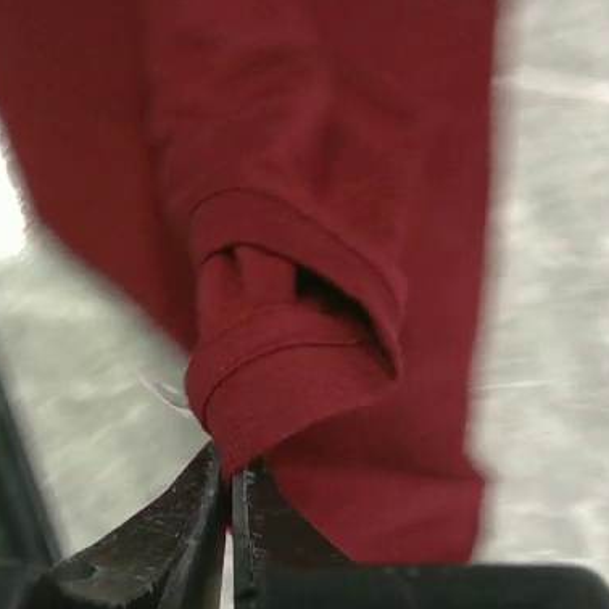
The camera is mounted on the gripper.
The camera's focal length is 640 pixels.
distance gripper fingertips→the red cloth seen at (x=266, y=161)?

Right now, the red cloth seen at (x=266, y=161) is 4.9 in from the gripper tips.

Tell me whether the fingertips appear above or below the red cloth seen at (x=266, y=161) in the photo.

In the photo, the fingertips are below the red cloth seen at (x=266, y=161).

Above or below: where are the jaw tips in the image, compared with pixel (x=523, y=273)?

In the image, the jaw tips are below pixel (x=523, y=273).

